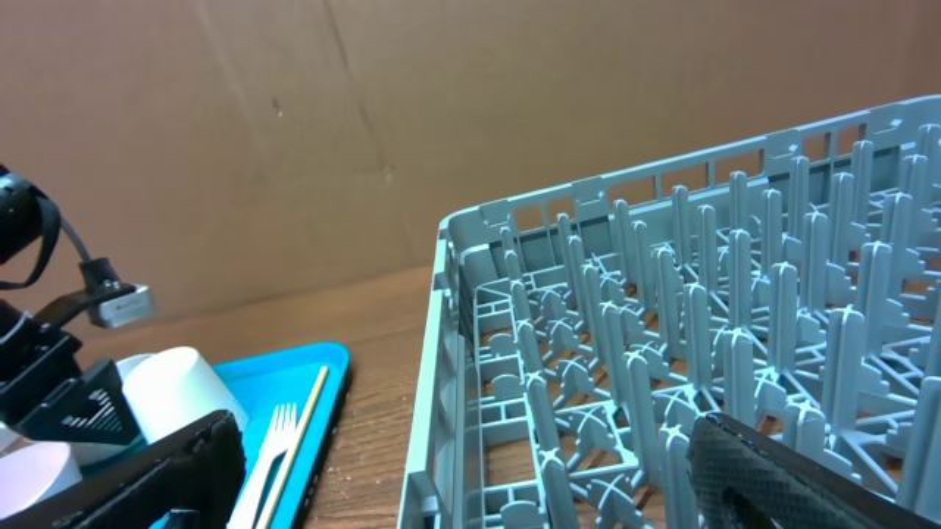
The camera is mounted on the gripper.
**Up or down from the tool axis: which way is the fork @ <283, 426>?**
Move down.

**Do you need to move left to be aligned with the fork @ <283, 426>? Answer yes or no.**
yes

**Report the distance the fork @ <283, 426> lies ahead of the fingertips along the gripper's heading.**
Roughly 24.1 centimetres ahead of the tips.

